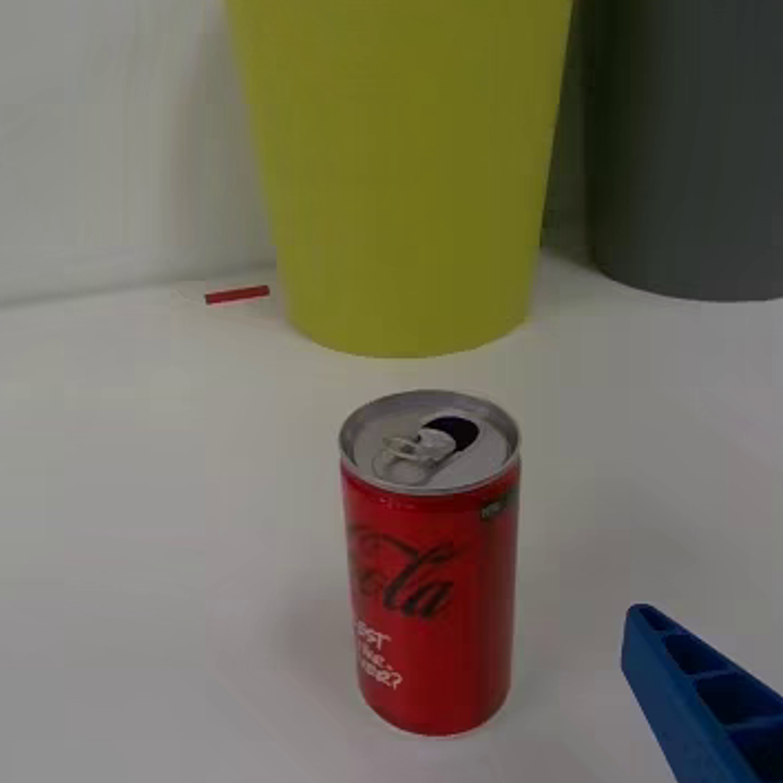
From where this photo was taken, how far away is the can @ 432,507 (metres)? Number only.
0.234
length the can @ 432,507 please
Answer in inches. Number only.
4.4
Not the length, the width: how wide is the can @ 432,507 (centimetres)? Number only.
4.8
